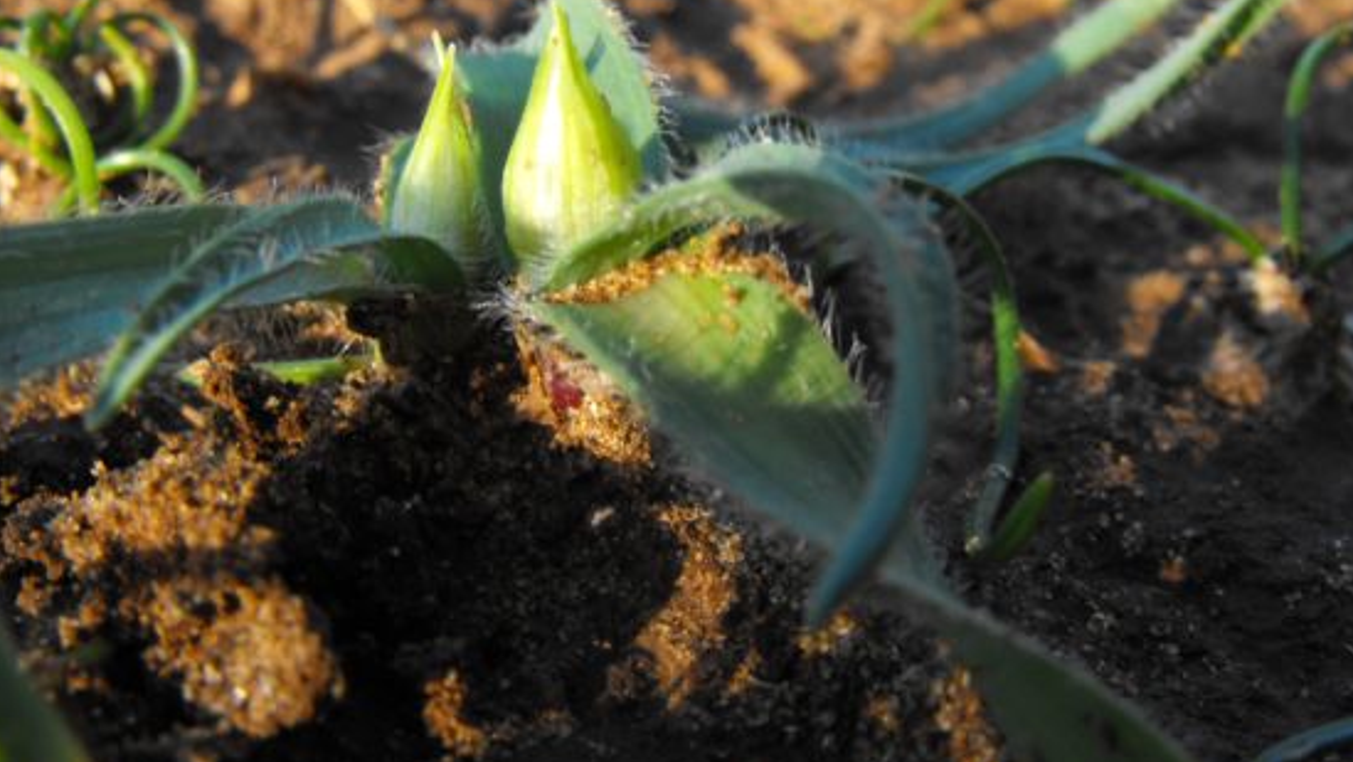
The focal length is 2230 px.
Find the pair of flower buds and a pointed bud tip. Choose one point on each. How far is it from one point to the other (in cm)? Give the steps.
Pair of flower buds: at (536, 168), depth ≈ 17.3 cm
Pointed bud tip: at (565, 156), depth ≈ 17.2 cm
Difference across the image ≈ 0.2 cm
Depth difference = 17.3 - 17.2 = 0.1 cm
Straight-line distance = √(difference across the image² + depth difference²) = √(0.2² + 0.1²) = 0.2 cm
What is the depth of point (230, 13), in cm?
24.2
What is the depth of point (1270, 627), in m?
0.18
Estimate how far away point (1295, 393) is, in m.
0.20
